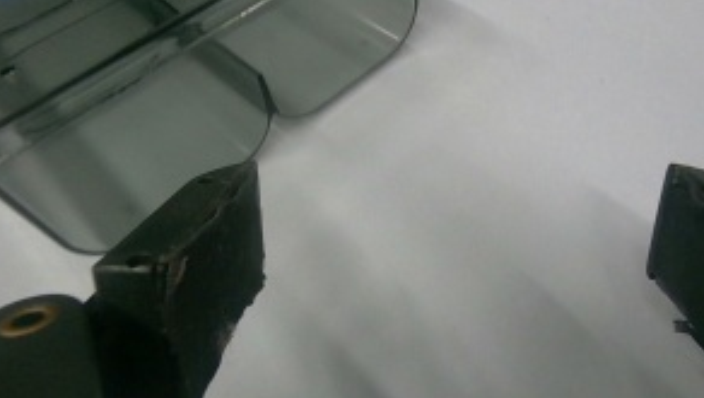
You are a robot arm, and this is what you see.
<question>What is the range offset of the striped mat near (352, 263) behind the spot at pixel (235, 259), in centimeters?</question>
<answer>not found</answer>
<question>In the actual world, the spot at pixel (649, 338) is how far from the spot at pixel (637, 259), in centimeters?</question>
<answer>2.0 cm</answer>
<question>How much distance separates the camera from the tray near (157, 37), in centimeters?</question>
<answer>11.4 cm</answer>
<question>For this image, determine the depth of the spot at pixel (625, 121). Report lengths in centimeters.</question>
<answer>14.5 cm</answer>
